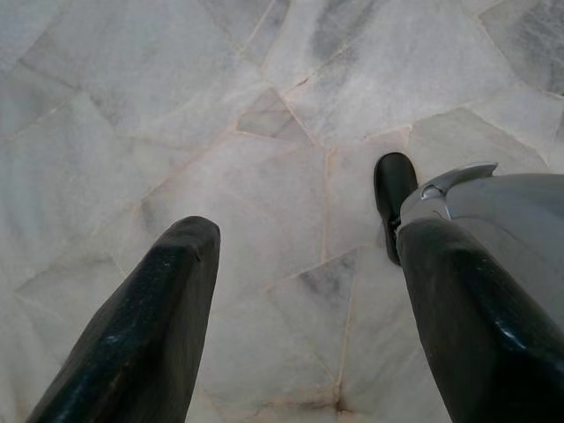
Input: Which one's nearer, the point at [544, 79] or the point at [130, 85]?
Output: The point at [544, 79] sits closer.
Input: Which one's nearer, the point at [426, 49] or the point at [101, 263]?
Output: The point at [426, 49] sits closer.
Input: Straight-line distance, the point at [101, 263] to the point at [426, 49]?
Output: Estimated: 0.725m.
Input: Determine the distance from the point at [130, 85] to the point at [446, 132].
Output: I'd say 0.581m.
